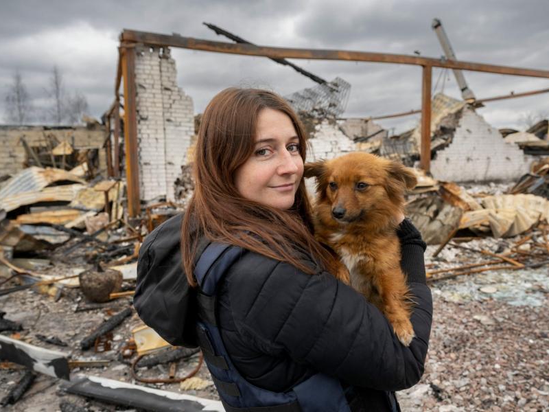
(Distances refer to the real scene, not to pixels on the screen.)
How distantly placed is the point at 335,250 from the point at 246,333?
966mm

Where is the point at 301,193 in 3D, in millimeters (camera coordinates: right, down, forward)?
(120, -53, 1711)

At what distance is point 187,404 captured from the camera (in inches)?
120

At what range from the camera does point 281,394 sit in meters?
1.15

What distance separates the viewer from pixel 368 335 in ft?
3.52

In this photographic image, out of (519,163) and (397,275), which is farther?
(519,163)

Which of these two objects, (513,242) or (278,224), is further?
(513,242)

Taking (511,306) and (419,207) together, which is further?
(419,207)

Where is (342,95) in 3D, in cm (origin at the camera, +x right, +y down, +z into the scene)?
(191, -311, 1090)

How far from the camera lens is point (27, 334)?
4689 mm

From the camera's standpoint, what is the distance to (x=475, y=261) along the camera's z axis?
6800 millimetres

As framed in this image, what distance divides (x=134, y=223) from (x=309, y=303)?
8.58 metres

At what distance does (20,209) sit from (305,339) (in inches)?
475

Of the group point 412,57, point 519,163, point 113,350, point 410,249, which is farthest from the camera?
point 519,163

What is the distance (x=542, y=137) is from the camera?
1742 cm

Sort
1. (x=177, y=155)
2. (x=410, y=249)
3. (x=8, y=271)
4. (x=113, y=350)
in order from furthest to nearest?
1. (x=177, y=155)
2. (x=8, y=271)
3. (x=113, y=350)
4. (x=410, y=249)

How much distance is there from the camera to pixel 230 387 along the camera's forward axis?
1.23m

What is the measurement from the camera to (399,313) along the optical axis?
1668mm

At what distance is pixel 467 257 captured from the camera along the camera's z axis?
709cm

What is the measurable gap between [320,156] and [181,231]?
32.0ft

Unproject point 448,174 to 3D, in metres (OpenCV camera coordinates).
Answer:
(5.83, -1.05, 12.82)

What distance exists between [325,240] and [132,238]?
674cm

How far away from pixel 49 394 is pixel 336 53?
9.47m
